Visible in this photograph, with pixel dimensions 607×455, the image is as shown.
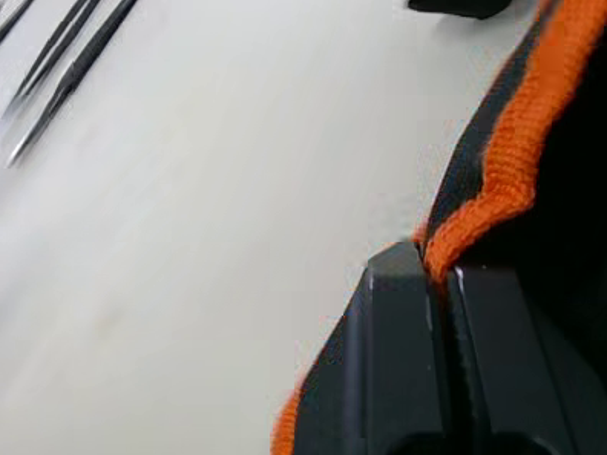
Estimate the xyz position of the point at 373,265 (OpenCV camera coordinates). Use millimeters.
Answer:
(10, 5, 81)

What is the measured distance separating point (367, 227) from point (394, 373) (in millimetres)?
81

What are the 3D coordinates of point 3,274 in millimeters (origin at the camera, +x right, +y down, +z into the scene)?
(-110, 17, 232)

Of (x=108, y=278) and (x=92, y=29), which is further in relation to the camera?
(x=92, y=29)

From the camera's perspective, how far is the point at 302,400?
0.220 ft

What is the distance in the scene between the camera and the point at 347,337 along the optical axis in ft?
0.233

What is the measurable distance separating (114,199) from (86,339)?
0.173ft

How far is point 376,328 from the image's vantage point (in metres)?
0.068

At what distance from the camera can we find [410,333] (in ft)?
0.219

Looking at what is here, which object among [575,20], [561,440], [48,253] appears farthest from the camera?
[48,253]

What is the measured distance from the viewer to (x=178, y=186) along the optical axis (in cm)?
19.6

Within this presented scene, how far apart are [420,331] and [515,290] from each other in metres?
0.015

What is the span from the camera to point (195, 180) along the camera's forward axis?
191mm

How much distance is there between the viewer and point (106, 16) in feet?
0.991

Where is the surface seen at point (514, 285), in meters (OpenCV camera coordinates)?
(0.027, 0.007, 0.074)

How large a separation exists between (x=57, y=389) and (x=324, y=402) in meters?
0.138

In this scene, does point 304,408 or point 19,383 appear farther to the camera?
point 19,383

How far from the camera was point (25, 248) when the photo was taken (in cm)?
23.2

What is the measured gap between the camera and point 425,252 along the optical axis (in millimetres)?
86

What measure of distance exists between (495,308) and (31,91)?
0.293m

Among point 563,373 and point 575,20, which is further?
point 575,20

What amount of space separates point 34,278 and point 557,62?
192 mm

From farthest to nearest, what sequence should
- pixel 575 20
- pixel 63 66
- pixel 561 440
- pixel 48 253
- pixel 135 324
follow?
1. pixel 63 66
2. pixel 48 253
3. pixel 135 324
4. pixel 575 20
5. pixel 561 440
